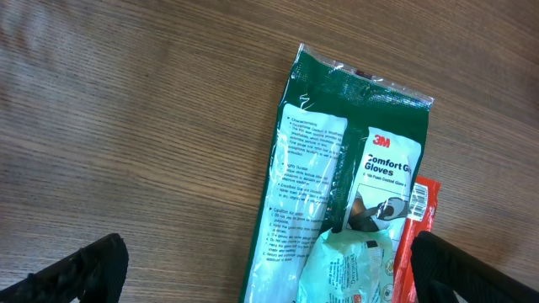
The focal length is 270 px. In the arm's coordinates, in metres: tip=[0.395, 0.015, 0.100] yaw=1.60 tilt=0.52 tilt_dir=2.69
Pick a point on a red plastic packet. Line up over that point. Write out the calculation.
Red plastic packet: pixel (427, 189)
Going straight down, the gripper lands at: (229, 197)
Offset right in the picture ~ 0.174 m
Offset up in the picture ~ 0.002 m
Picture right, in the arm's axes = (cos(yaw), sin(yaw)) = (cos(1.60), sin(1.60)) = (-0.029, 1.000)
Picture up, in the arm's axes = (-sin(yaw), cos(yaw)) = (-1.000, -0.029)
Move = offset right * picture right + offset up * picture up = 0.174 * (-0.029, 1.000) + 0.002 * (-1.000, -0.029) = (-0.007, 0.174) m
Target = tip + move = (0.395, 0.015) + (-0.007, 0.174) = (0.388, 0.189) m
Length of the move = sqrt((-0.007)**2 + 0.174**2) = 0.174 m
Lined up before the move (within 0.02 m)? 0.174 >= 0.02, so no
